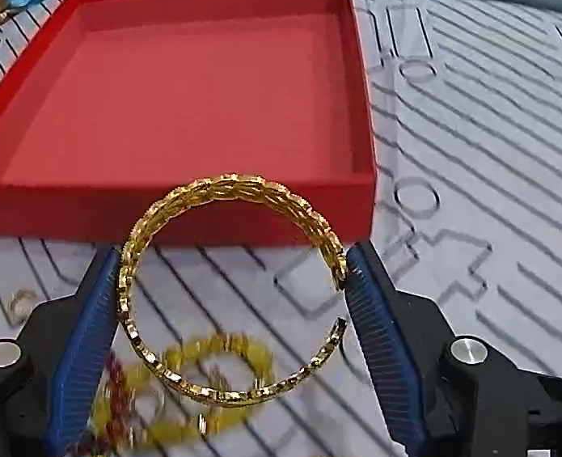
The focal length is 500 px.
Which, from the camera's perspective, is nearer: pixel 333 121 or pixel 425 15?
pixel 333 121

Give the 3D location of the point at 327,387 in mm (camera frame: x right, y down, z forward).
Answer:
(21, 71, 213)

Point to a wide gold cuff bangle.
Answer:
(234, 285)

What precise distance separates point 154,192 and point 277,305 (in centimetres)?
7.8

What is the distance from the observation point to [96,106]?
0.339 meters

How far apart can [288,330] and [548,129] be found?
0.211 metres

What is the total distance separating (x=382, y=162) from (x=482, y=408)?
0.229 metres

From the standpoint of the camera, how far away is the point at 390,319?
9.6 centimetres

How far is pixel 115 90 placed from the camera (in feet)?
1.148

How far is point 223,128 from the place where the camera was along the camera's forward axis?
315 millimetres

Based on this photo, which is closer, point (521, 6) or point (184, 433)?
point (184, 433)

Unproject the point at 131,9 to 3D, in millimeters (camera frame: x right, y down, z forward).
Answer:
(-129, -186, 389)

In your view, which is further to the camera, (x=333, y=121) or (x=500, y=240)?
(x=333, y=121)

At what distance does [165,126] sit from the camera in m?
0.321

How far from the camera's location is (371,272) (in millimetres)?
109

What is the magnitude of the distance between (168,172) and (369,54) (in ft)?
0.570

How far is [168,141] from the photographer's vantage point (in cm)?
31.0

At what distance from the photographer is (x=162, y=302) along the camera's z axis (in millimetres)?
244

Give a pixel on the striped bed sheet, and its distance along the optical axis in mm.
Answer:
[557, 235], 244 mm
